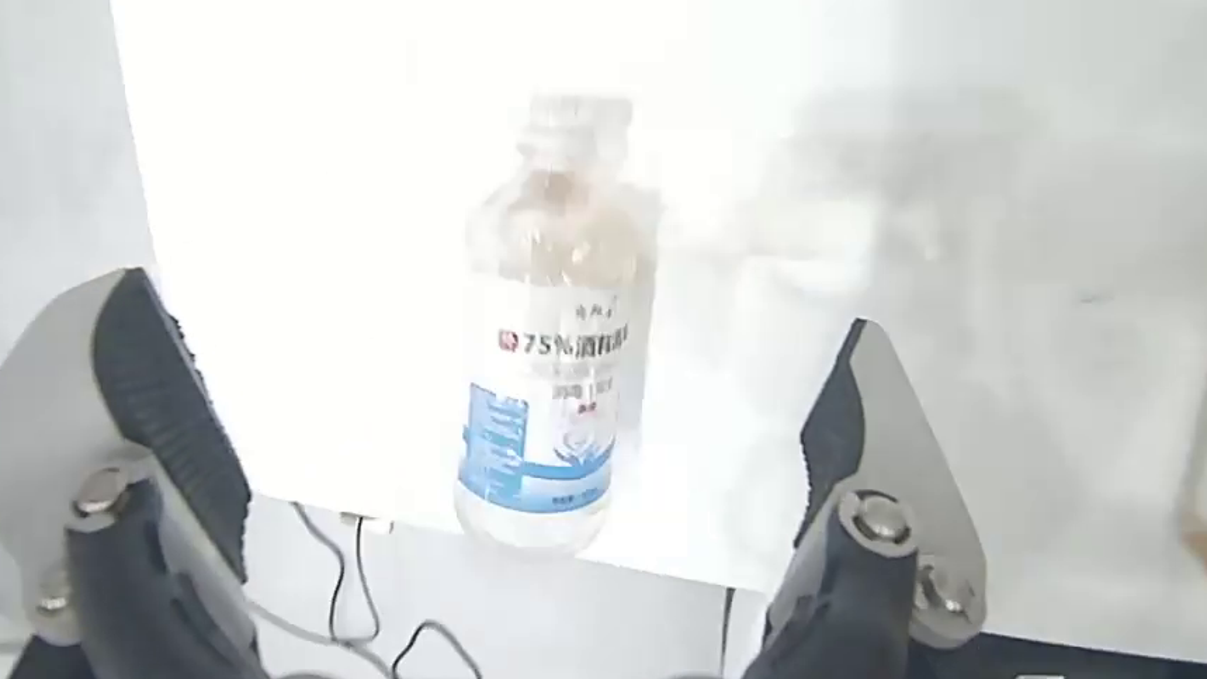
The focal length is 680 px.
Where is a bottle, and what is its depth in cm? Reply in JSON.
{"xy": [551, 248], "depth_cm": 23.4}
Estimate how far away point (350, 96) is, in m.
0.302
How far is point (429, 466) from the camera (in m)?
0.345
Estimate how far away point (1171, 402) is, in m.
0.224
